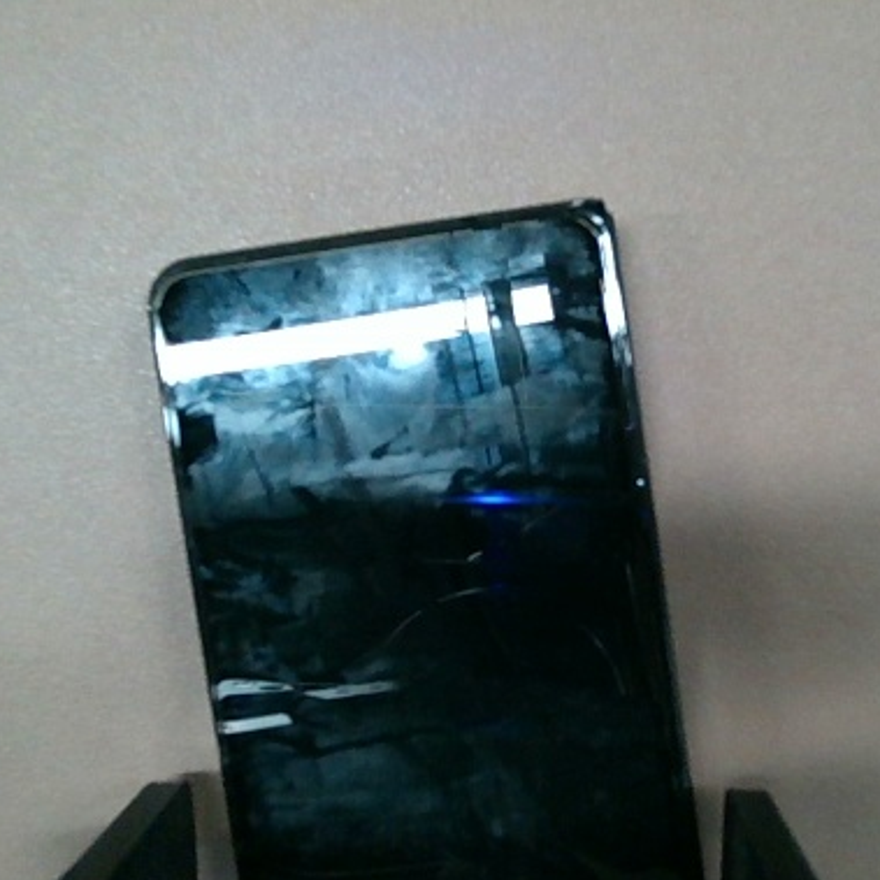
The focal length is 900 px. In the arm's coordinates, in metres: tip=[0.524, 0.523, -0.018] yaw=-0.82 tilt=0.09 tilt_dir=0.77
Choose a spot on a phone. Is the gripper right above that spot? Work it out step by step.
Phone: at (405, 405)
Going straight down, the gripper lands at: (466, 811)
Offset right in the image ≈ -0.006 m
Offset up in the image ≈ 0.073 m
Image right, in the arm's axes = (cos(yaw), sin(yaw)) = (cos(-0.82), sin(-0.82)) = (0.682, -0.731)
Image up, in the arm's axes = (-sin(yaw), cos(yaw)) = (0.731, 0.682)
Move = offset right × image right + offset up × image up = -0.006 × (0.682, -0.731) + 0.073 × (0.731, 0.682) = (0.049, 0.054) m
New position = tip + move = (0.524, 0.523) + (0.049, 0.054) = (0.573, 0.577) m
Distance to move = √(0.049² + 0.054²) = 0.073 m
Lined up (within 0.02 m)? 0.073 ≥ 0.02, so no
